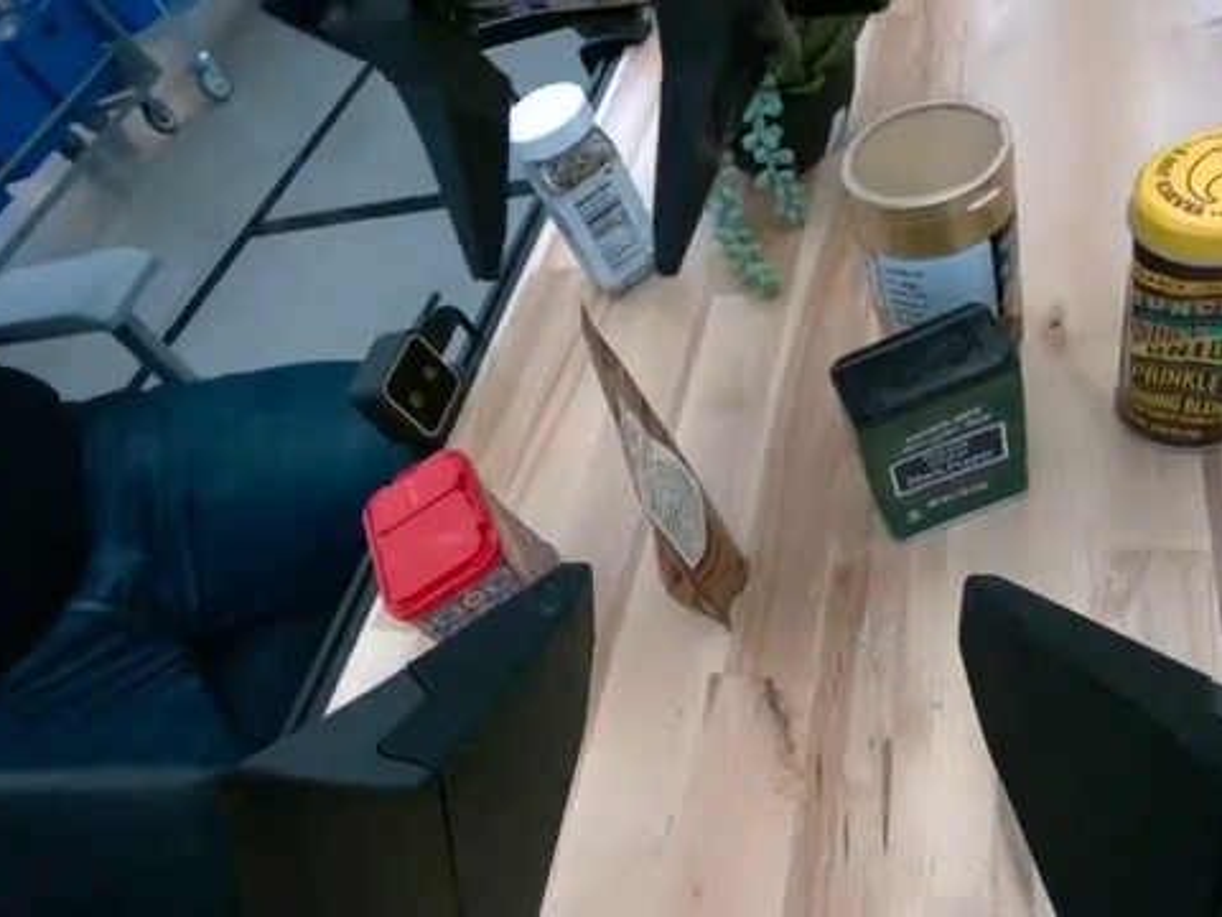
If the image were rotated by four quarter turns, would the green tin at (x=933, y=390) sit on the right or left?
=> Right.
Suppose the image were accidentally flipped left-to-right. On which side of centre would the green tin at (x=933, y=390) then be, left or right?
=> Left.
